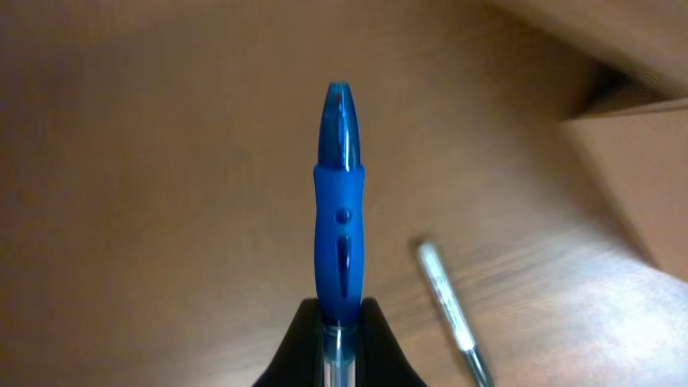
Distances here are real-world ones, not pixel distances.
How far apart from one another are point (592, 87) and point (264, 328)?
0.30 meters

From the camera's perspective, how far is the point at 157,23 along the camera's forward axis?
0.25m

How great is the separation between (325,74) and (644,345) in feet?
1.04

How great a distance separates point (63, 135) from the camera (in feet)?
0.85

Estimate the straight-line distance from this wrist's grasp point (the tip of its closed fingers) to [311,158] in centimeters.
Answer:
17.4

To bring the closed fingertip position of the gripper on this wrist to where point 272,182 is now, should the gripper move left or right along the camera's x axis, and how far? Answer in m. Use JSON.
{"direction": "left", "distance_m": 0.053}

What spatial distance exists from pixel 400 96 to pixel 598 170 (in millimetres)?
153

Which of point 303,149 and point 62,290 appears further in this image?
point 62,290

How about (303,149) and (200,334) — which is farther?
(200,334)

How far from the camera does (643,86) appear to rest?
241mm

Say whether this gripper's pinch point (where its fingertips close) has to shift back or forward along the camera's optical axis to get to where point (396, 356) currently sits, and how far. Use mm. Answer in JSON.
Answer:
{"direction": "back", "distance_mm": 33}

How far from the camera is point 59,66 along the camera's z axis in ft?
0.83

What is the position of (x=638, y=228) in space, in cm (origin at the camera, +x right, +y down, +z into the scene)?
(21.6, 2.5, 25.5)

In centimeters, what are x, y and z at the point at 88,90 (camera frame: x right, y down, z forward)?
(-19.0, -7.7, 25.6)

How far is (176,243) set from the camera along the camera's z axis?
0.27 m

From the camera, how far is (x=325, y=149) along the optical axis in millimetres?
85

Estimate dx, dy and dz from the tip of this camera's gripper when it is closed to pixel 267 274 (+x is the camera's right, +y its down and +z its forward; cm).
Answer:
(-6.0, 2.8, 17.4)

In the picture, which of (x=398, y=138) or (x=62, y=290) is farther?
(x=62, y=290)

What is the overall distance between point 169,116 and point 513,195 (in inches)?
10.21

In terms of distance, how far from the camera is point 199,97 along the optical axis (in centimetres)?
25.3

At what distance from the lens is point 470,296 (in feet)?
0.87

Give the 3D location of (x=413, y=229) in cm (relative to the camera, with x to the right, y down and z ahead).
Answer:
(5.0, 2.6, 26.0)

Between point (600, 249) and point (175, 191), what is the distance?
0.32 meters

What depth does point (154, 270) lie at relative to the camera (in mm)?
271

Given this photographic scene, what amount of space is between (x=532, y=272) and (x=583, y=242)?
43 millimetres
